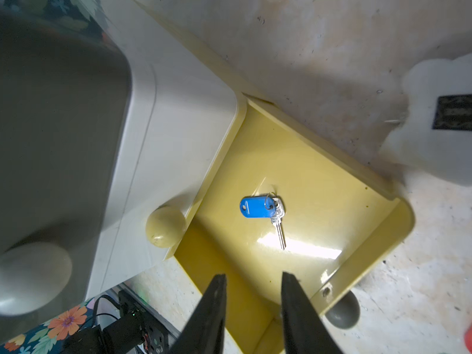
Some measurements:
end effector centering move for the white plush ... right: 11 centimetres, then up: 6 centimetres
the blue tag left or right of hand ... right
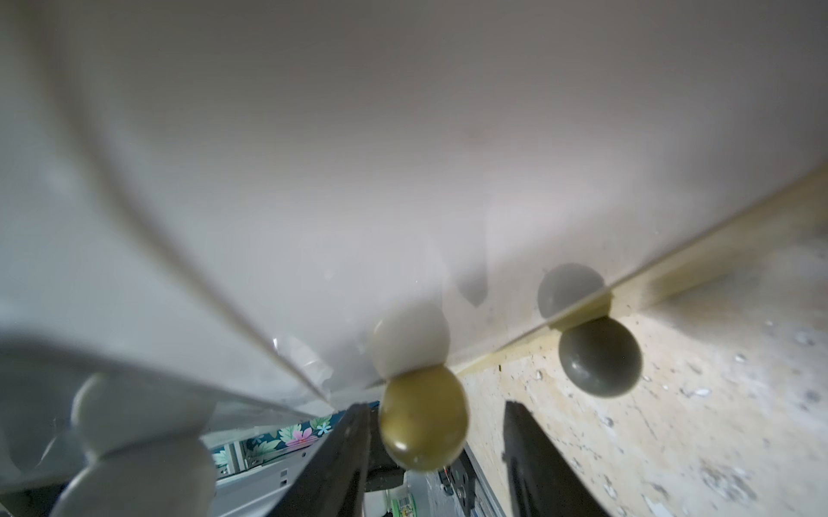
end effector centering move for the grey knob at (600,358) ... right: 6 centimetres, then up: 1 centimetre
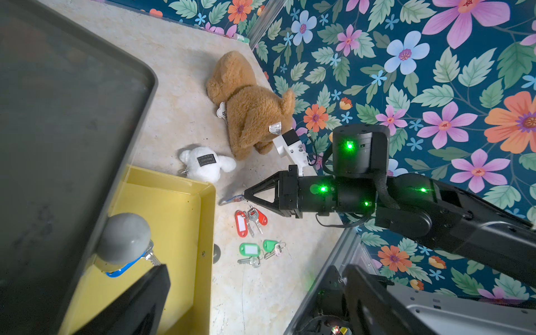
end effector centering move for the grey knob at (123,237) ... left: 8 centimetres, then up: 0 centimetres
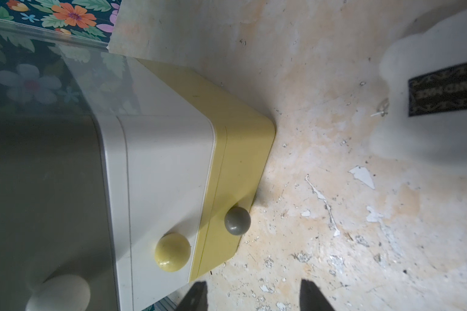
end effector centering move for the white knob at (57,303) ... left: 11 centimetres, then down: 3 centimetres
